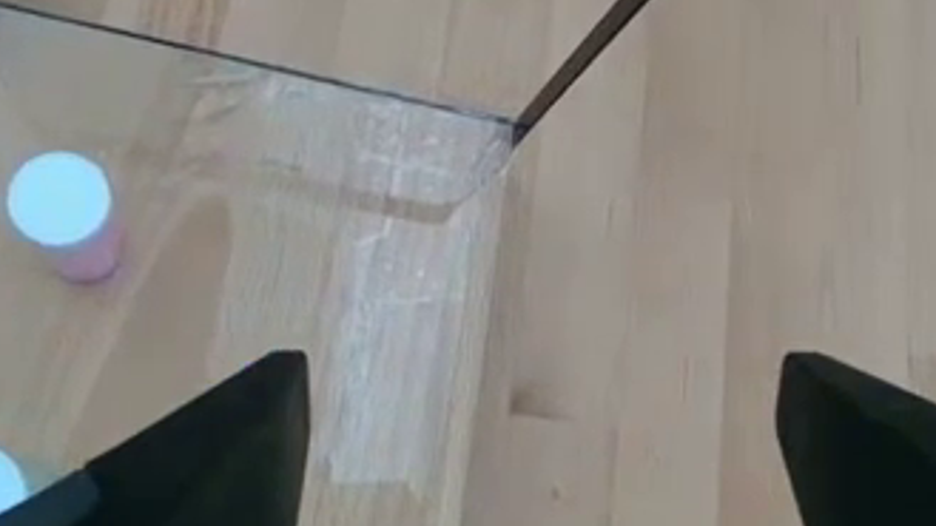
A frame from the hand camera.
sideways offset the white cap at pixel (61, 200) vs gripper
Tell me briefly.
=> About 11.5 cm to the left.
Along the direction of approach, how far does the white cap at pixel (61, 200) lie ahead of the tips? Tell me briefly.
=> About 14.0 cm, forward only.
